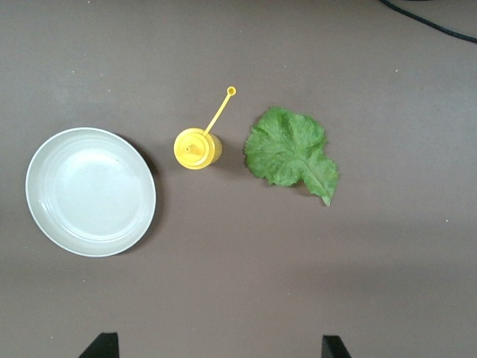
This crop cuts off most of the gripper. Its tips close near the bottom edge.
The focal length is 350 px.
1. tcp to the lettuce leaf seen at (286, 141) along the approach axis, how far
approx. 14.8 inches
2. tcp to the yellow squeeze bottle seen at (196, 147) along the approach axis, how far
approx. 9.4 inches
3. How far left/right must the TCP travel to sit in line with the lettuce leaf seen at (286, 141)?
right by 3.0 inches
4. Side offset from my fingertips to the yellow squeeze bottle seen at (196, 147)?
left by 1.7 inches
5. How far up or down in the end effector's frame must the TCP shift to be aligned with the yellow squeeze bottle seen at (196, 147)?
up by 4.3 inches
